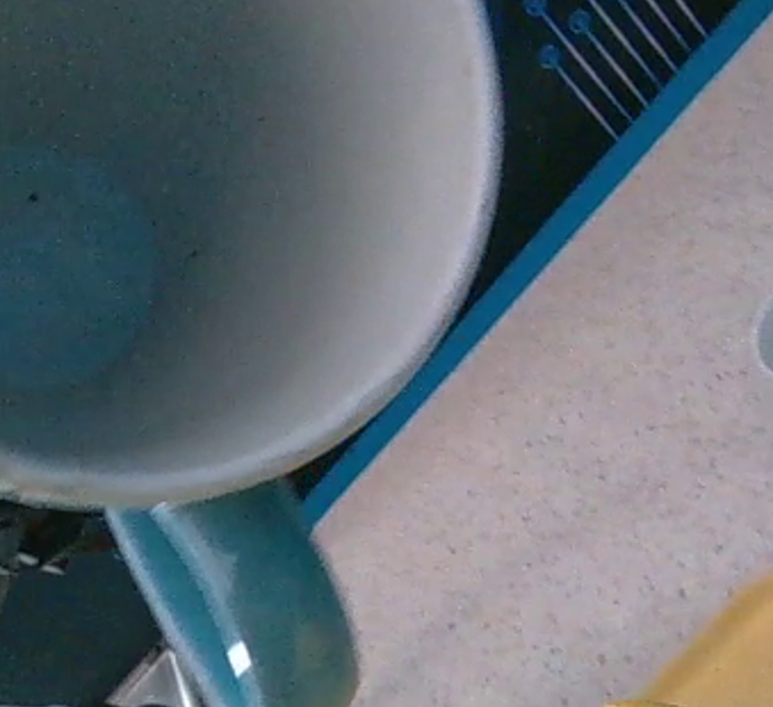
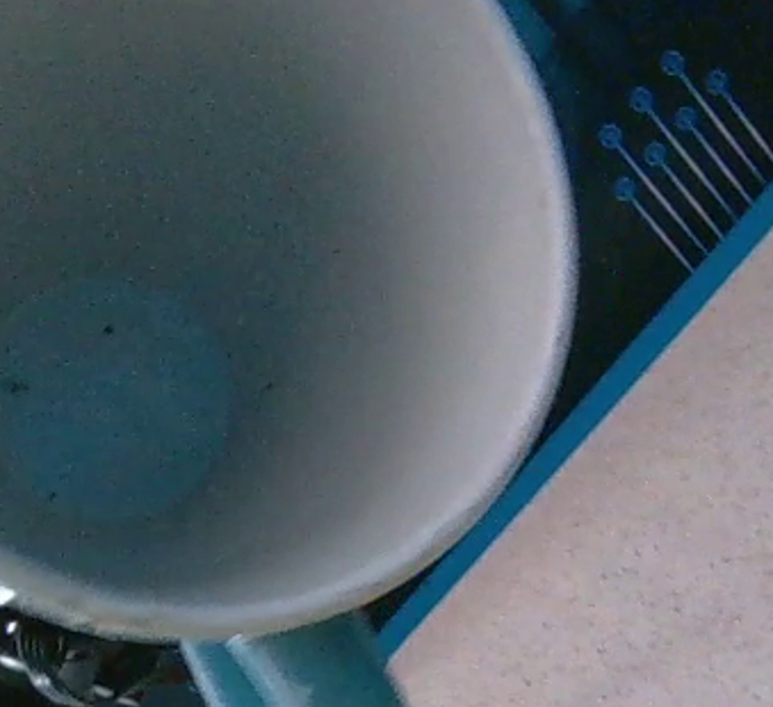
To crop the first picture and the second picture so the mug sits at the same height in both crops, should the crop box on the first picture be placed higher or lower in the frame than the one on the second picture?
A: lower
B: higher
B
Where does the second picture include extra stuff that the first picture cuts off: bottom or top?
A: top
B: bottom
A
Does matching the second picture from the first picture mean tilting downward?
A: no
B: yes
A
